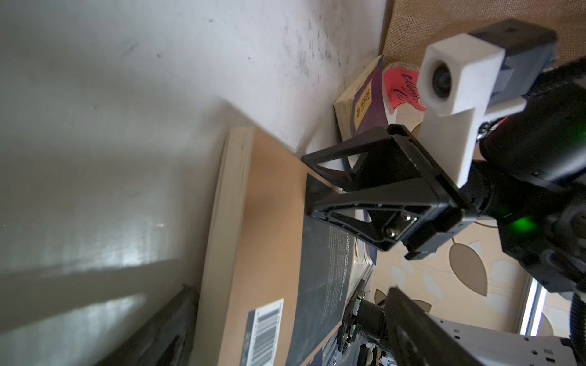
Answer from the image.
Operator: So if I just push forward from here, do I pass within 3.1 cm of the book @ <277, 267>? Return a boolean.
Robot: True
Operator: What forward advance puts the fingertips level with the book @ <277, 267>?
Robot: 2.5 cm
